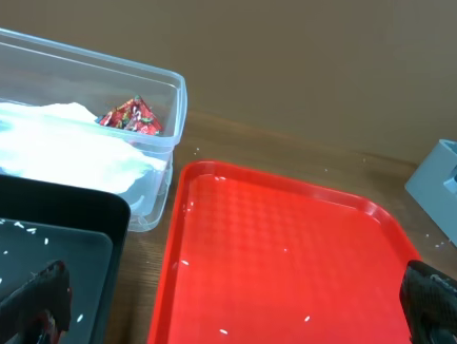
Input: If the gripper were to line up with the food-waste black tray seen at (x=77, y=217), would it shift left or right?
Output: left
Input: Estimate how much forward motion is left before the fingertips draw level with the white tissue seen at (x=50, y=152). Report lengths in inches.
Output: 7.5
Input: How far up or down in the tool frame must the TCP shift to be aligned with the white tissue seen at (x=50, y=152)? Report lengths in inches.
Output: 2.0 down
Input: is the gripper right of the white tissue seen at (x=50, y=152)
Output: Yes
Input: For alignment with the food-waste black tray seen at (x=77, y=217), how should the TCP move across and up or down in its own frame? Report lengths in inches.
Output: 5.7 left; 4.4 down
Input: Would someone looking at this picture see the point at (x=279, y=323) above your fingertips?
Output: No
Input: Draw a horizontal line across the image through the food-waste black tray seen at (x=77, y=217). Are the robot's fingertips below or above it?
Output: Below
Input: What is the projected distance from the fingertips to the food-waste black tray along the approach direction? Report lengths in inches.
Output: 7.0
